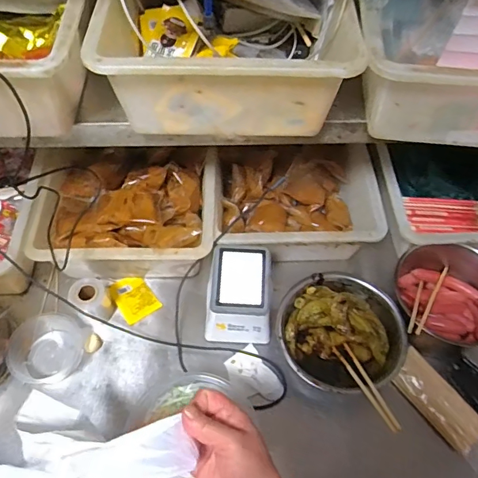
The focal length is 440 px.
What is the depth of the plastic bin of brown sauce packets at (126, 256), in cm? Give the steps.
Endpoints: (30, 213), (214, 212)
Actual size ≈ 30.5 cm
Apparent size = √((214 − 30)² + (213 − 212)²) = 184 px
Distance from the camera = focal length × actual size / apparent size = 440 × 30.5 / 184 = 72.9 cm
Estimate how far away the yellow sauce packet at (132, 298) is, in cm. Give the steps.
Endpoints: (120, 279), (144, 318)
Actual size ≈ 7.6 cm
Apparent size = √((144 − 120)² + (318 − 279)²) = 46 px
Distance from the camera = focal length × actual size / apparent size = 440 × 7.6 / 46 = 72.7 cm
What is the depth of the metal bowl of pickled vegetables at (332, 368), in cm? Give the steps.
Endpoints: (275, 332), (406, 332)
Actual size ≈ 19.5 cm
Apparent size = 406 − 275 = 131 px
Distance from the camera = focal length × actual size / apparent size = 440 × 19.5 / 131 = 65.5 cm
